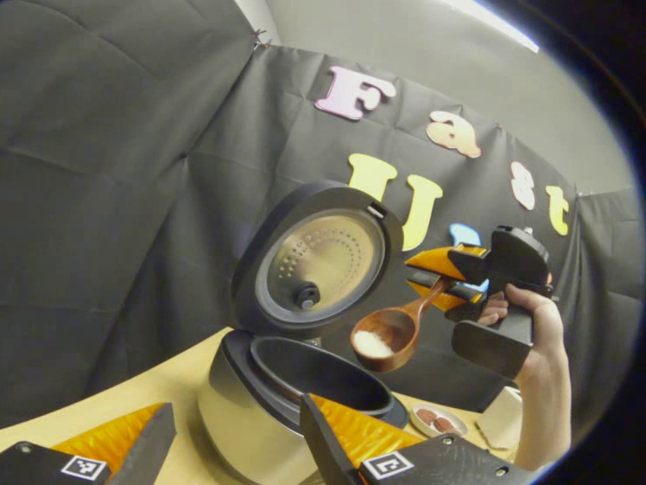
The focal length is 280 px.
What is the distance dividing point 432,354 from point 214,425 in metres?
0.879

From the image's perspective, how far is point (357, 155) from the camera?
937mm

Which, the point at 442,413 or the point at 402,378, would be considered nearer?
the point at 442,413

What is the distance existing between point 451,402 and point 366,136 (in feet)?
4.006

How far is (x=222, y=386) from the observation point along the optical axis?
0.252m

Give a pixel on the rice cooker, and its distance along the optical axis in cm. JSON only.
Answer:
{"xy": [279, 401], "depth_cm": 22.3}

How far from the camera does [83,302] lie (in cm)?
51.1

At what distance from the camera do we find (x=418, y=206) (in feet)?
3.057

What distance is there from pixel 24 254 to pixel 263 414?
2.019 ft

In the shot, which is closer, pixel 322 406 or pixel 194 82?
pixel 322 406

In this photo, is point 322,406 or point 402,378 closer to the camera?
point 322,406

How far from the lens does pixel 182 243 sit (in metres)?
0.801

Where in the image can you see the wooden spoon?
(394,333)

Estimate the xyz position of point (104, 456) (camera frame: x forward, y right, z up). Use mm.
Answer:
(46, -71, -90)

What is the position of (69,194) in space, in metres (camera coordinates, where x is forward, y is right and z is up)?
(0.424, -0.558, 0.150)

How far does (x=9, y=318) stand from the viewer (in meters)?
0.283

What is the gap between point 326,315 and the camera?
46.0cm

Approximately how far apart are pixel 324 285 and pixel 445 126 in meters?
0.989

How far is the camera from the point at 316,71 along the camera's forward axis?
3.222 feet
